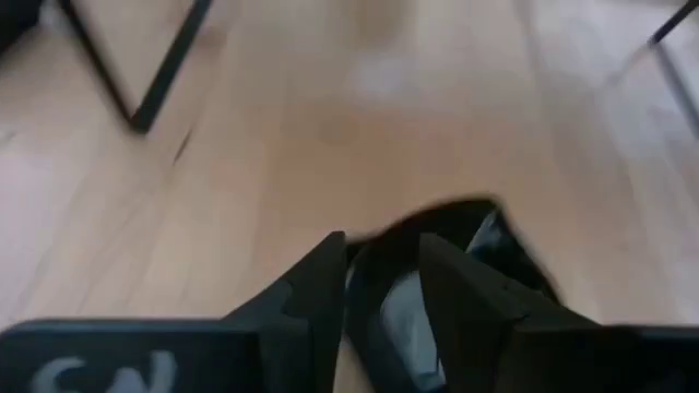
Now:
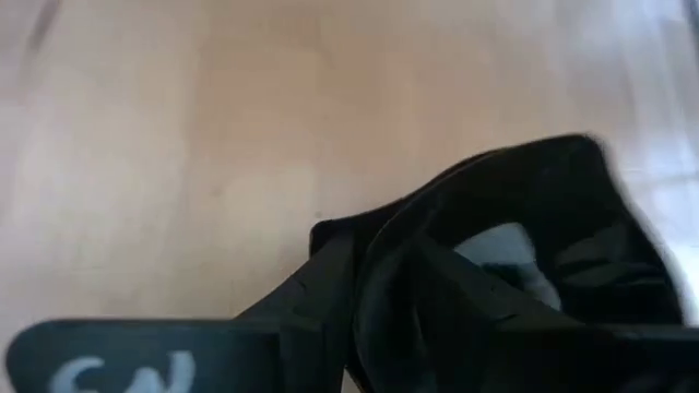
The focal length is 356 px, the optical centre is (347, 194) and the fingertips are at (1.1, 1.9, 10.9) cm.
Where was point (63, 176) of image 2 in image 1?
[185, 239]
